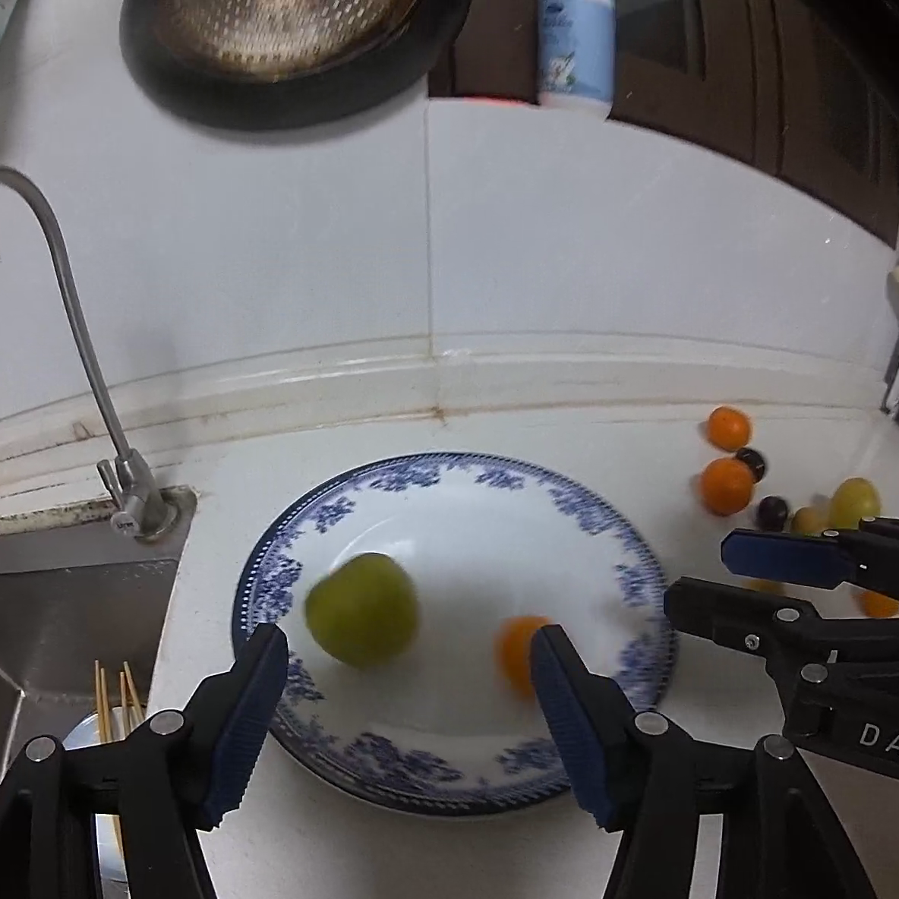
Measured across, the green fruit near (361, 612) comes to 4.7 cm.
